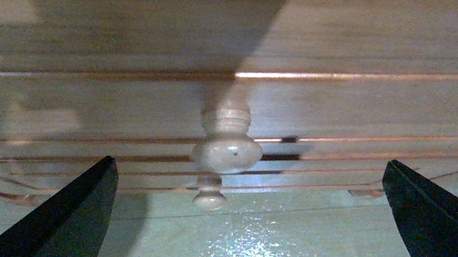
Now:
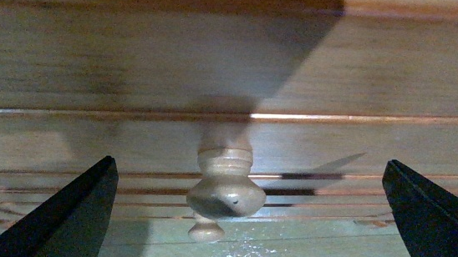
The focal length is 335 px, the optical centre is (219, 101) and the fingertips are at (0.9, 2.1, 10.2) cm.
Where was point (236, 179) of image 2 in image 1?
[236, 135]
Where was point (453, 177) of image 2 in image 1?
[438, 138]
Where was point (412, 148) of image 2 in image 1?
[394, 106]
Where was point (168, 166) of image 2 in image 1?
[172, 130]
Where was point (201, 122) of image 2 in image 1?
[200, 84]
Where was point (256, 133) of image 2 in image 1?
[252, 92]
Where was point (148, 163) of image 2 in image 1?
[152, 126]
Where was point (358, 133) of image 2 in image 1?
[344, 91]
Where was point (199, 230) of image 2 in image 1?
[202, 198]
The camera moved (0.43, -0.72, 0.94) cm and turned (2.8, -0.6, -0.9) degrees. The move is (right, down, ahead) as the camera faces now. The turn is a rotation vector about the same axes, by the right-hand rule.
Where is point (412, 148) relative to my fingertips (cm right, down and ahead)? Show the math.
Match in image 1: (394, 106)
Lens distortion: small
Corrected for the turn = (394, 106) rotated by (-2.8, 0.6, 0.9) degrees = (399, 125)
Parallax in y = 125 - 148 = -23 px
Pixels from centre = 125 - 101 = 24 px
Depth = (focal length * move down - pixels from centre * move ahead) / parallax = (335 * (-0.72) - 24 * 0.94) / (-23) = (-241.2 - 22.56) / (-23) = -263.76 / (-23) = 11.5 cm
Right of the camera = (x - centre x) * depth / focal length = (412 - 219) * 11.5 / 335 = 6.6 cm
Down from the camera = (y - centre y) * depth / focal length = (148 - 101) * 11.5 / 335 = 1.6 cm
From the fingertips = (right, down, depth) - fingertips = (6.6, 1.6, 11.5) - (0.9, 2.1, 10.2) = (5.7, -0.5, 1.3) cm
Is that point where the fingertips would close? no
